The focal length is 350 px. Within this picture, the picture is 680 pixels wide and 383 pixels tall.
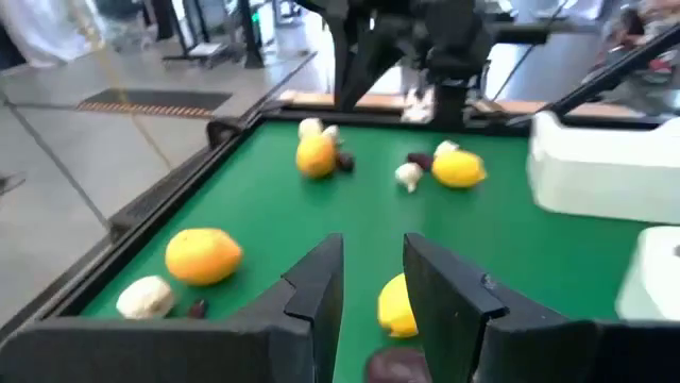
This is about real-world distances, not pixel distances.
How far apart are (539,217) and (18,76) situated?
5688mm

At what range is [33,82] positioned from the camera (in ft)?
12.677

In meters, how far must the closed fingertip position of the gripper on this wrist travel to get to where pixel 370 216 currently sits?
0.336

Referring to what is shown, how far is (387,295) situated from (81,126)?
136.24 inches

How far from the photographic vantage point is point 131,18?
193.70 inches

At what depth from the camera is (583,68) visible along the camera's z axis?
316.4 cm

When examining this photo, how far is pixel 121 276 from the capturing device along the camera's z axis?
386 mm

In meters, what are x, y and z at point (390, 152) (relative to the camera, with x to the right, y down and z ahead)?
(0.079, -0.070, 0.574)

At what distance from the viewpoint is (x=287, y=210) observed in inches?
18.27

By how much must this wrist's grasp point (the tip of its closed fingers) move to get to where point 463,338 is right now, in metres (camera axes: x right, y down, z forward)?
(0.013, 0.009, -0.043)

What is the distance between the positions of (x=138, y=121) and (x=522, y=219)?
123.65 inches

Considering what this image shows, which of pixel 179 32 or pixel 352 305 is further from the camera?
pixel 179 32

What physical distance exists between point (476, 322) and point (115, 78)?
474.6 cm

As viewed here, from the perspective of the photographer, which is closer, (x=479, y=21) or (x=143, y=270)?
(x=479, y=21)

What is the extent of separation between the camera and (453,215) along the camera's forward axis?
1.436 ft

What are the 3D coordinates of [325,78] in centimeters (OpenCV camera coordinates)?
(-17.4, -117.4, 346.4)

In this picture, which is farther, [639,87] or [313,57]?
[313,57]

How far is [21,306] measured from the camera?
4.609ft

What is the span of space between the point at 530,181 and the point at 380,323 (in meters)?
0.315

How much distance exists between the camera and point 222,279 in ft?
1.227

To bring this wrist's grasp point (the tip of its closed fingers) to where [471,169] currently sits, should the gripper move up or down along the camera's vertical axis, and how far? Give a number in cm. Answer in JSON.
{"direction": "up", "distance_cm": 5.3}

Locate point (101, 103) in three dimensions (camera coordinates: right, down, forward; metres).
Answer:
(-2.296, -0.868, 3.243)

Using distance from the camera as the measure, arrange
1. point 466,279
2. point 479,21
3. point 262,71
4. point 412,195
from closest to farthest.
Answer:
point 466,279
point 479,21
point 412,195
point 262,71

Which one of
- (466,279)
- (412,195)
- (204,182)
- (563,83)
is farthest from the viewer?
(563,83)

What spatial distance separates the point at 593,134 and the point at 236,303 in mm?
509

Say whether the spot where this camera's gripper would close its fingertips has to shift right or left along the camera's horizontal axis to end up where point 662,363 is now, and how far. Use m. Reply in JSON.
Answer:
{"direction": "right", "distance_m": 0.023}

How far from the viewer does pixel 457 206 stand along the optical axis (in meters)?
0.451
